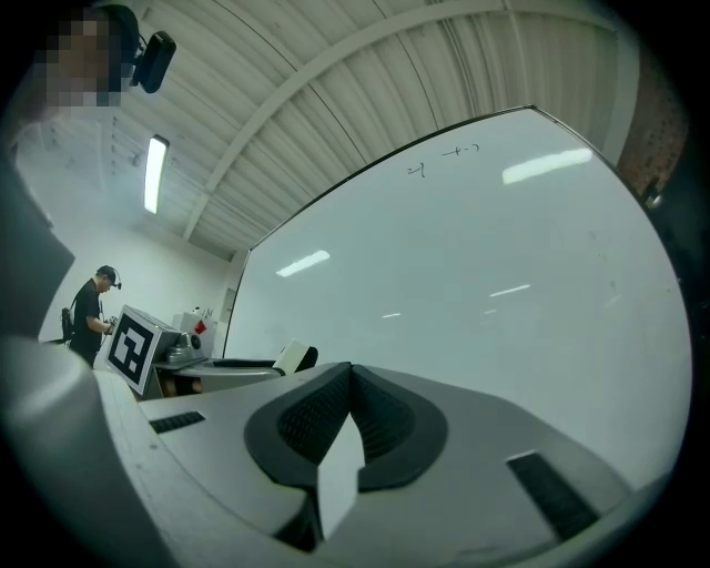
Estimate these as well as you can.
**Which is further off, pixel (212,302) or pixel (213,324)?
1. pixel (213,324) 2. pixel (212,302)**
2

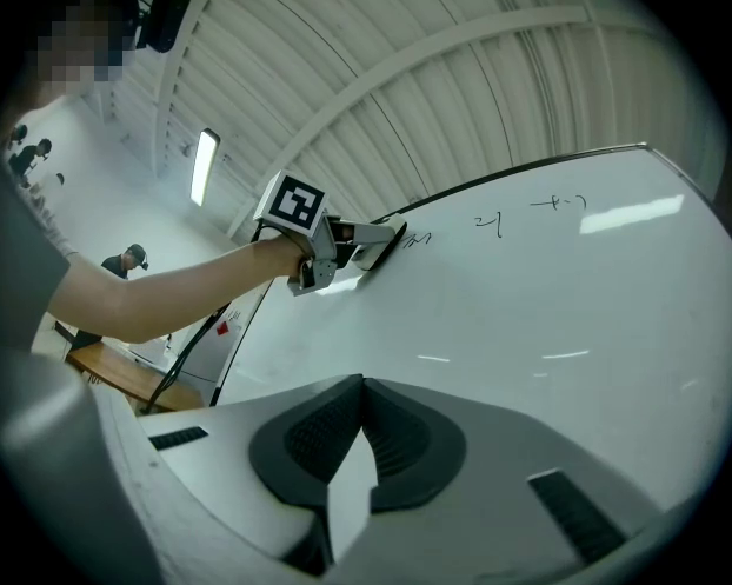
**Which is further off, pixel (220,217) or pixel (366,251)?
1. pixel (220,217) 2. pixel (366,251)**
1

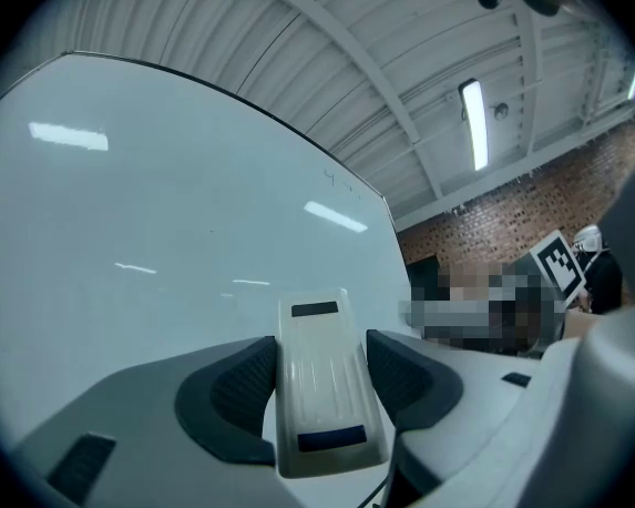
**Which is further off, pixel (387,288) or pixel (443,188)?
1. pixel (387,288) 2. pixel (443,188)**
2

